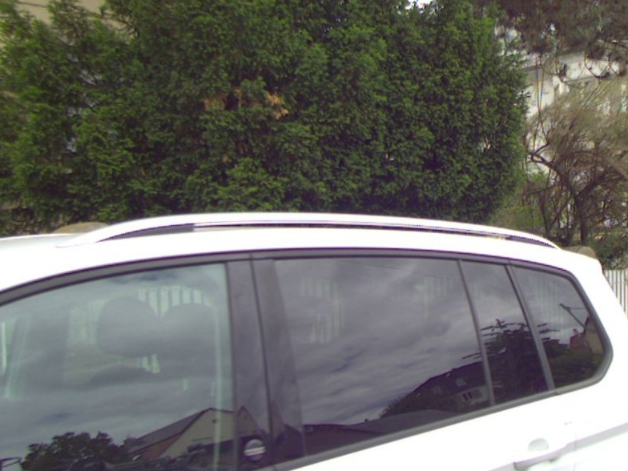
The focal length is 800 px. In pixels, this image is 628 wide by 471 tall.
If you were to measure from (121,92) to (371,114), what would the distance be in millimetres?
1941

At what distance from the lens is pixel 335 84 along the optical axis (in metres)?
5.93

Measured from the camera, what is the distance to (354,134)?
6.30 meters

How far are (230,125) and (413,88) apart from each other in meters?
1.67

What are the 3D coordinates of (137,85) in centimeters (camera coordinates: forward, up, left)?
(606, 107, 129)

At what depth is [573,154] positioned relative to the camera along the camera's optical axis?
9862 mm

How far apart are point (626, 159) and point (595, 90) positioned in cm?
104

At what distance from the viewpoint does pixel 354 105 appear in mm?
6072

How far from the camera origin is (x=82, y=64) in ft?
21.5

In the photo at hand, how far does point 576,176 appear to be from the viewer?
33.9 feet

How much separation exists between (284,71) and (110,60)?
1378 mm

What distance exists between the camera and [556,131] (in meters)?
9.78

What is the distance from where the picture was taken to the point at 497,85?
691 centimetres

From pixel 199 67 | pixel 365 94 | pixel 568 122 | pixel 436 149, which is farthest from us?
pixel 568 122

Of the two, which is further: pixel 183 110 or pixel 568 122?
pixel 568 122

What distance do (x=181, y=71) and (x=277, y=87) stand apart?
68 cm

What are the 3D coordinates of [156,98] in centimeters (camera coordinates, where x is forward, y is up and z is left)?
(595, 96, 113)

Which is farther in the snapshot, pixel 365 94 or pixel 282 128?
pixel 365 94

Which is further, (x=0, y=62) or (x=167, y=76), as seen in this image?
(x=0, y=62)

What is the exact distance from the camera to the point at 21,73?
612 cm

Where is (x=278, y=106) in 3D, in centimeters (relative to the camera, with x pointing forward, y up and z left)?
(583, 90, 25)

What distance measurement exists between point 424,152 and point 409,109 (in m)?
0.84

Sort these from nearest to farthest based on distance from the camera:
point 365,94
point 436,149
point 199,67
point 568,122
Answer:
point 199,67
point 365,94
point 436,149
point 568,122
